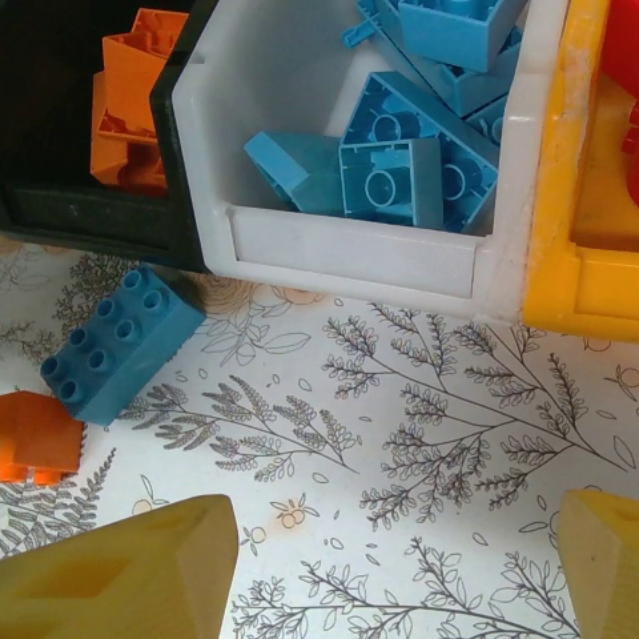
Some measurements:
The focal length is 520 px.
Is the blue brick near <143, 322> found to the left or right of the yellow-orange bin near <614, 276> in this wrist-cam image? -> Left.
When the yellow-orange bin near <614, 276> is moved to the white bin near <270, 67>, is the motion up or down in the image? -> Up.
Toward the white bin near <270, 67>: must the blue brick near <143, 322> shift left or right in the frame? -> Right.
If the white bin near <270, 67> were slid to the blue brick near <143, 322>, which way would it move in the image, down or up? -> Down.
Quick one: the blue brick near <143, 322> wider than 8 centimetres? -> Nope.
